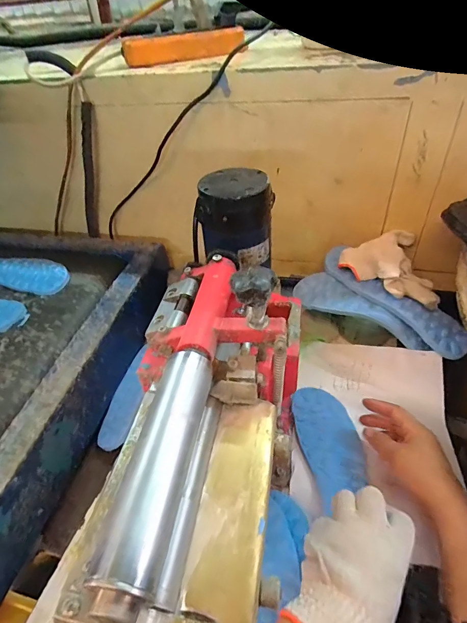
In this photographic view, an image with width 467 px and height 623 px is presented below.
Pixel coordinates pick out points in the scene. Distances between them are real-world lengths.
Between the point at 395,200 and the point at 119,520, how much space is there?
0.549 meters

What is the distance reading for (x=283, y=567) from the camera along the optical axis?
0.374m

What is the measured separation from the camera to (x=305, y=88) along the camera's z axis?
1.608 feet

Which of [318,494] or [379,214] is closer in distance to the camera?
[318,494]

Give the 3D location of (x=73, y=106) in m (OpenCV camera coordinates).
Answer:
(-0.251, -0.321, 0.574)

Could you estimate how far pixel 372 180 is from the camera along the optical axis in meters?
0.547

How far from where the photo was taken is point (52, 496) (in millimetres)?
451

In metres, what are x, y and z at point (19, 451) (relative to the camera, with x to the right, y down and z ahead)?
(-0.236, 0.155, 0.405)

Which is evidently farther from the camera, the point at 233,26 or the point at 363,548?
the point at 233,26

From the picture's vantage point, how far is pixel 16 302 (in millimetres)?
602

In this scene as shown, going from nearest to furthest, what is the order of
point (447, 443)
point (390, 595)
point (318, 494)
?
point (390, 595)
point (318, 494)
point (447, 443)

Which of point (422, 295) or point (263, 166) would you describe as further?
point (263, 166)

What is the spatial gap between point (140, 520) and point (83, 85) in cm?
60.4

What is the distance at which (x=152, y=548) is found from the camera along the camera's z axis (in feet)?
0.674

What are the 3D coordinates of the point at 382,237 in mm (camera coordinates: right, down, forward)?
(240, -119, 590)

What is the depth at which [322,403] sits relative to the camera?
1.670 feet

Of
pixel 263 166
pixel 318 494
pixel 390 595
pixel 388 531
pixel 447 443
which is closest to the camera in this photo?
pixel 390 595

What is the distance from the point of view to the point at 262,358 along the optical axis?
34.5 centimetres

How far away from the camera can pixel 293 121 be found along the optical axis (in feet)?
1.707

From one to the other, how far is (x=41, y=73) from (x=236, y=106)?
30.7cm

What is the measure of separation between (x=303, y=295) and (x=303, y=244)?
0.385ft

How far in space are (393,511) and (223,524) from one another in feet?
0.589

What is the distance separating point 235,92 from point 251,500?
19.93 inches
